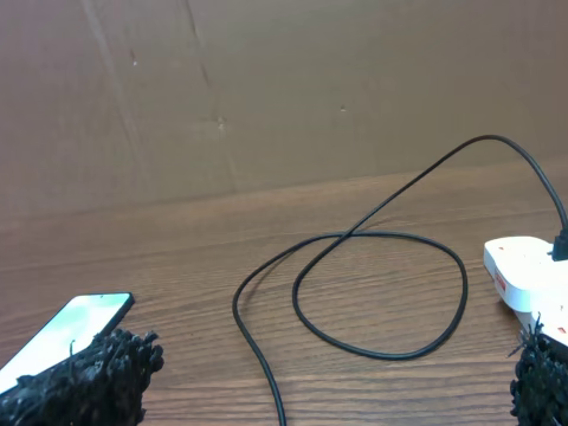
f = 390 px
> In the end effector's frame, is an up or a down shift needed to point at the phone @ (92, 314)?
Down
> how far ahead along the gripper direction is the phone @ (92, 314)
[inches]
About 9.6 inches
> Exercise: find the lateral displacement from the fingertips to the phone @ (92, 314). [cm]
25.8 centimeters left
